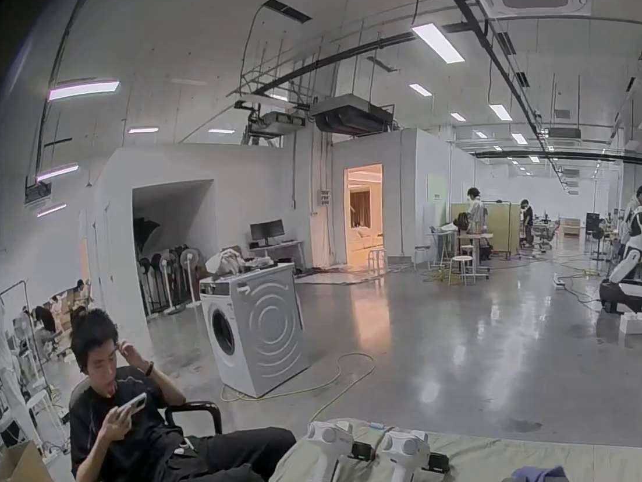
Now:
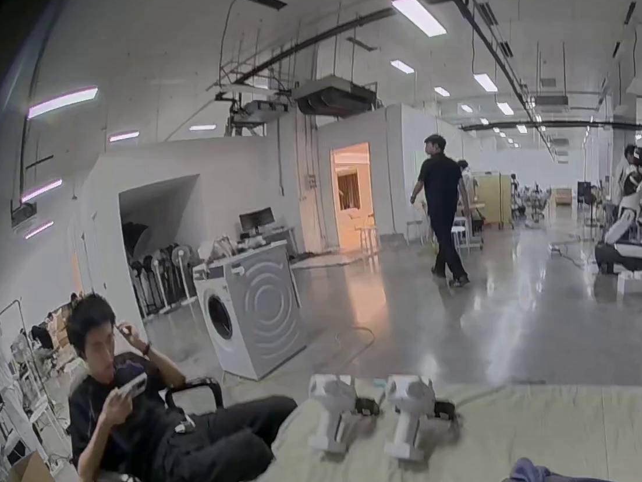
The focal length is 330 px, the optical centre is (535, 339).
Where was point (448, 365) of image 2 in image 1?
[446, 399]
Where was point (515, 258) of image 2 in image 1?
[520, 290]
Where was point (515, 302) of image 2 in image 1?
[518, 337]
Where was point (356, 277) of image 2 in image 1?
[362, 298]
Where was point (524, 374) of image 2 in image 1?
[521, 416]
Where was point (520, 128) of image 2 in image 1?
[532, 158]
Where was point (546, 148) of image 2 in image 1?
[557, 178]
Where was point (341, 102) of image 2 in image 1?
[357, 122]
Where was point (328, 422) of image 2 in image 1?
[325, 466]
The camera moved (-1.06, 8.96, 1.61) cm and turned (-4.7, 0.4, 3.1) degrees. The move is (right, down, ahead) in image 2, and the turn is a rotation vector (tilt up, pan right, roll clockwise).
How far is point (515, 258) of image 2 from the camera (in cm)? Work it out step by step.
Match in image 1: (520, 290)
Lens distortion: small
With the camera's turn undone = (520, 290) rotated by (4.7, -0.4, -3.1) degrees = (514, 263)
Disparity in y = 263 - 258 = 5 px, too small to triangulate
Depth by eye ≈ 461.4 cm
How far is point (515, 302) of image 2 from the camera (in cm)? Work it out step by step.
Match in image 1: (518, 337)
Lens distortion: small
With the camera's turn undone = (518, 337) rotated by (4.7, -0.4, -3.1) degrees = (515, 311)
Disparity in y = 311 - 302 = 9 px, too small to triangulate
Depth by eye ≈ 309.9 cm
